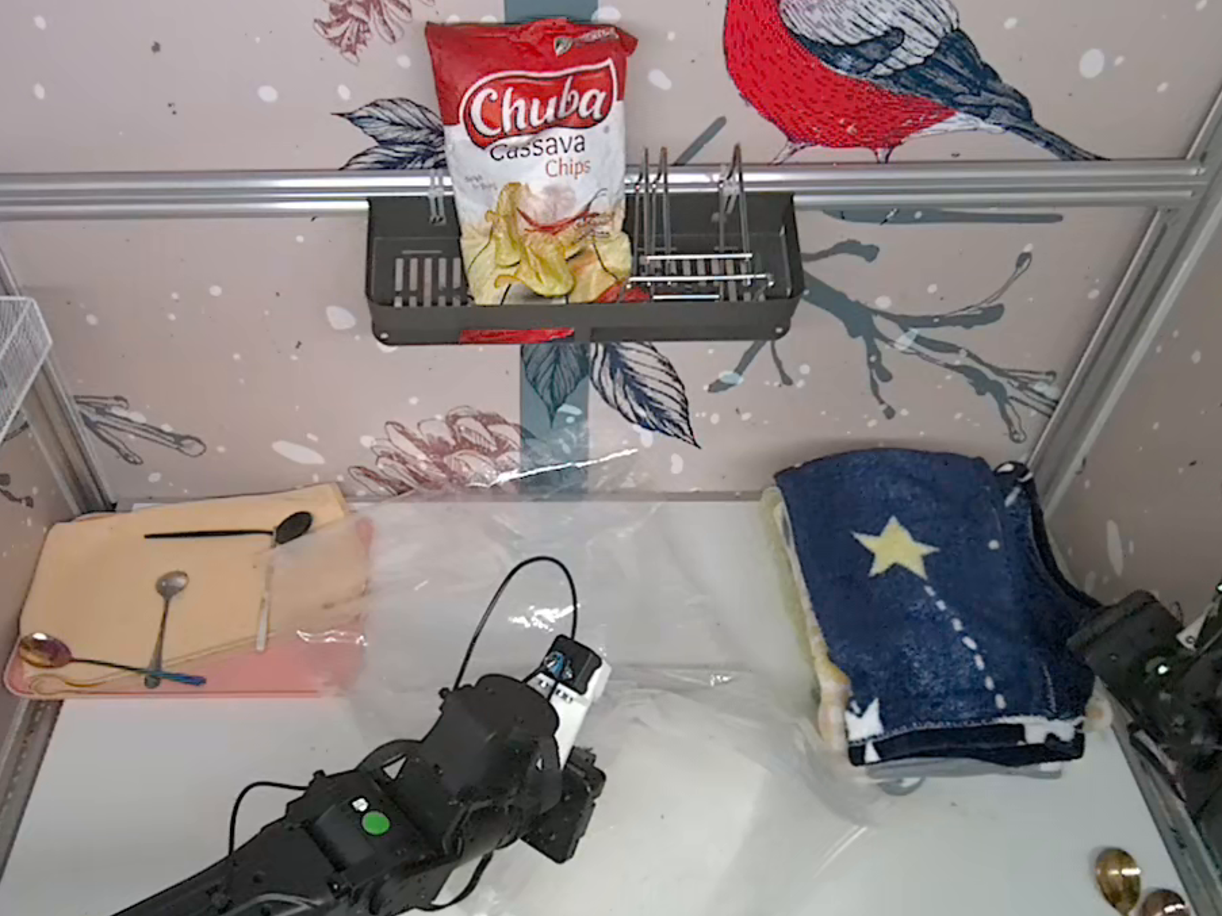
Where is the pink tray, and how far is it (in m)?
(253, 590), 1.146 m
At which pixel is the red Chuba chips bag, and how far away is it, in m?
(535, 140), 0.831 m
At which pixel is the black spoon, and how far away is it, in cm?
(291, 527), 120.3 cm
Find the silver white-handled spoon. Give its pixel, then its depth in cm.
(272, 550), 116.6 cm
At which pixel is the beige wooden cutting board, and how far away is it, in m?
(259, 566), 1.167 m
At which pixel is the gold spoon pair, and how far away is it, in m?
(1117, 874), 0.899 m
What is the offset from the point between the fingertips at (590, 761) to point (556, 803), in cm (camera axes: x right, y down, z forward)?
-3.1, 1.2, -9.6
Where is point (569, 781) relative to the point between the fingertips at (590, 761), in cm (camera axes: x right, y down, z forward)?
-2.2, -0.5, -10.2
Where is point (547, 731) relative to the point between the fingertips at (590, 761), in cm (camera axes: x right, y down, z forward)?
-4.0, -5.3, -19.4
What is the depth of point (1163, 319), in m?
1.040
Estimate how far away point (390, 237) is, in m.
0.949
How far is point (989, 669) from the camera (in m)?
0.861
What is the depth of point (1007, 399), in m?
1.209
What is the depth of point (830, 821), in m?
0.813
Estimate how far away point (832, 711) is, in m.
0.934
